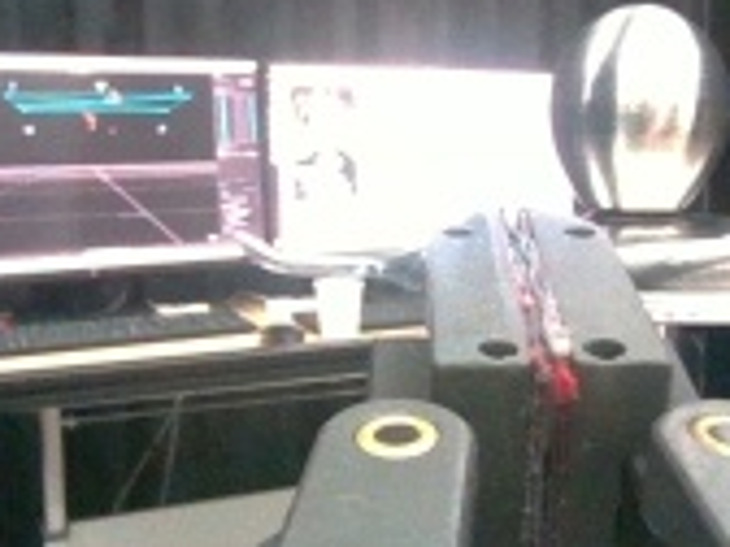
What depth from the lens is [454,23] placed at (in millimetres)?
2189

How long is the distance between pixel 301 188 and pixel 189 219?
7.99 inches

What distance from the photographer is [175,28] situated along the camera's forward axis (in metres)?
1.943

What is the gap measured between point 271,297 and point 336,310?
35.2cm

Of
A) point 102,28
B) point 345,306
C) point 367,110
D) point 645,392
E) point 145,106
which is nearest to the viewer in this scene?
point 645,392

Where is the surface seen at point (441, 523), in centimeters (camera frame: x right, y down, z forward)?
(0.5, 1.7, 6.4)

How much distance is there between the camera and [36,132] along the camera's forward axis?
1.499 meters

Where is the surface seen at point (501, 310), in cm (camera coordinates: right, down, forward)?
(1.4, 0.4, 9.2)

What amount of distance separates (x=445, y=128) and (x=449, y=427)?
5.590 ft

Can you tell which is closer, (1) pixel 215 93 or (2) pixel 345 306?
(2) pixel 345 306

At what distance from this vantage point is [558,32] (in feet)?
7.511

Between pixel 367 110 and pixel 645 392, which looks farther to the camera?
pixel 367 110

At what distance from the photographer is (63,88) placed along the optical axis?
150.8 centimetres

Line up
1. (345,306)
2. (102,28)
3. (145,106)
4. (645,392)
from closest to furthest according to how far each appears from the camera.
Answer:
(645,392), (345,306), (145,106), (102,28)

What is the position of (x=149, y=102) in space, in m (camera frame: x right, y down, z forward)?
(-0.349, -0.281, 1.561)

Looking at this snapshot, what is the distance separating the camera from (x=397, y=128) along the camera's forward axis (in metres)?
1.716

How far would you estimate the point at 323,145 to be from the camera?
5.492 ft

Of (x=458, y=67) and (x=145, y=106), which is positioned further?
(x=458, y=67)

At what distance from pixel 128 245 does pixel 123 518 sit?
0.477 meters

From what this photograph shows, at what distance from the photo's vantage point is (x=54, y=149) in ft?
4.958

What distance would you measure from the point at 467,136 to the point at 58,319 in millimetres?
789

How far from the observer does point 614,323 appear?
89mm

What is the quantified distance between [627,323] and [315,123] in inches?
63.06
